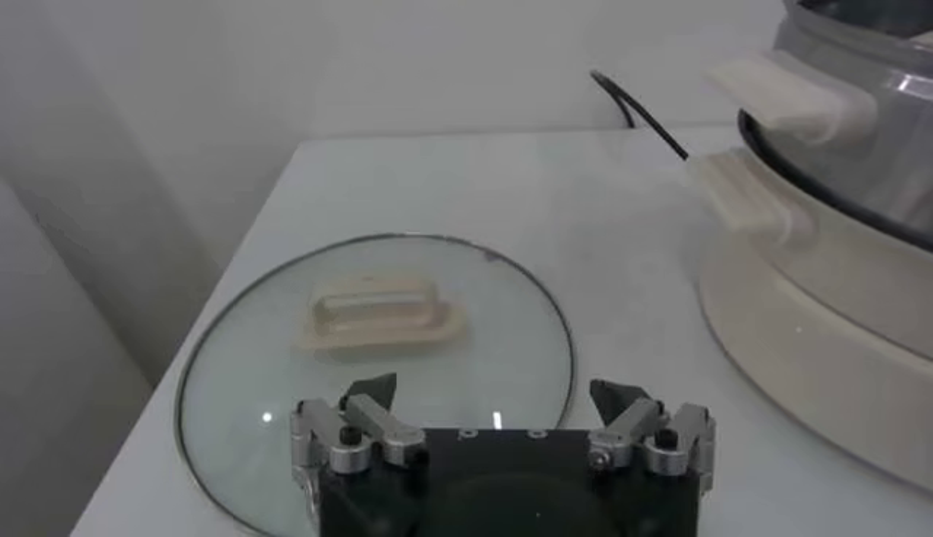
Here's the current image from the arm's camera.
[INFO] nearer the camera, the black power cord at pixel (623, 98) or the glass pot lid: the glass pot lid
